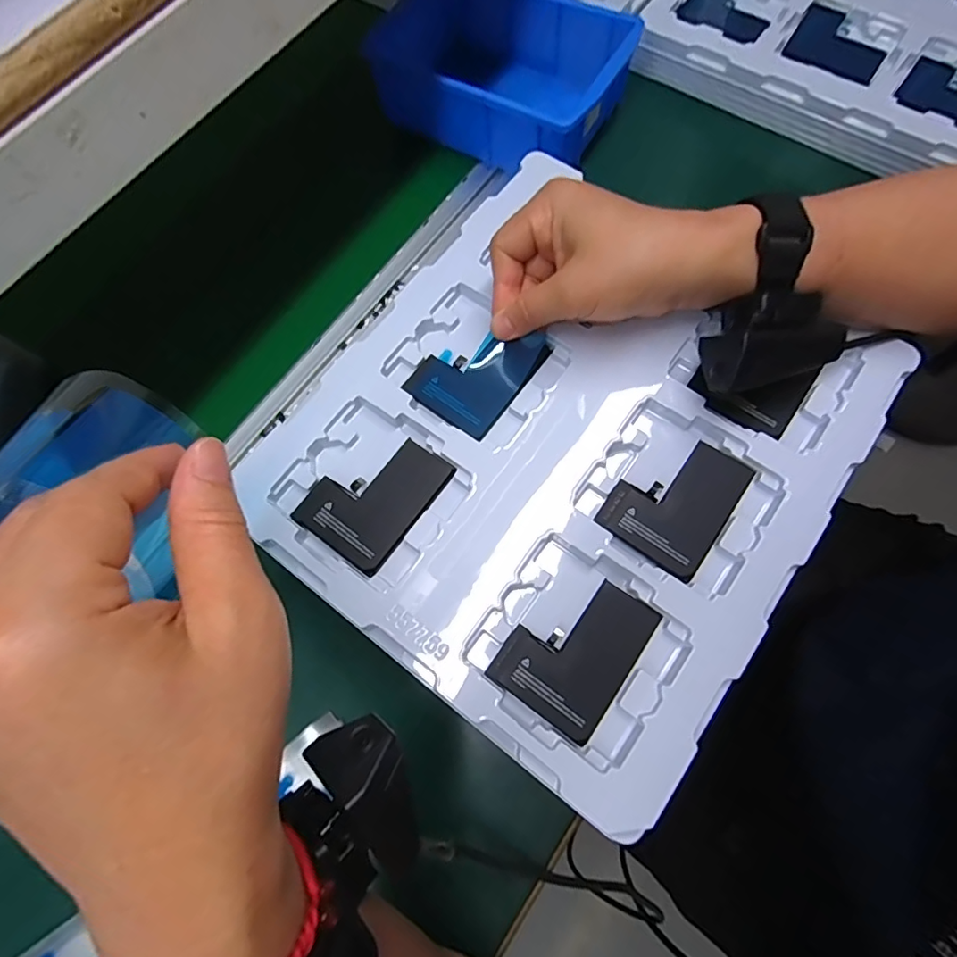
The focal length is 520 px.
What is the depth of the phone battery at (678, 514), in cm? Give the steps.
Opposite edges: (708, 444), (640, 553)
Real size: about 7.3 cm
Size in the image = sqrt((708 - 640)^2 + (553 - 444)^2) = 128 px
Distance from the camera = focal length * real size / size in the image = 520 * 7.3 / 128 = 29.7 cm
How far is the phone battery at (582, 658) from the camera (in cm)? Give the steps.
Opposite edges: (616, 587), (534, 712)
Real size: about 7.8 cm
Size in the image = sqrt((616 - 534)^2 + (712 - 587)^2) = 149 px
Distance from the camera = focal length * real size / size in the image = 520 * 7.8 / 149 = 27.2 cm
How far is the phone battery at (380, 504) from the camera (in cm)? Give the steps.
Opposite edges: (415, 442), (331, 549)
Real size: about 7.8 cm
Size in the image = sqrt((415 - 331)^2 + (549 - 442)^2) = 136 px
Distance from the camera = focal length * real size / size in the image = 520 * 7.8 / 136 = 29.8 cm
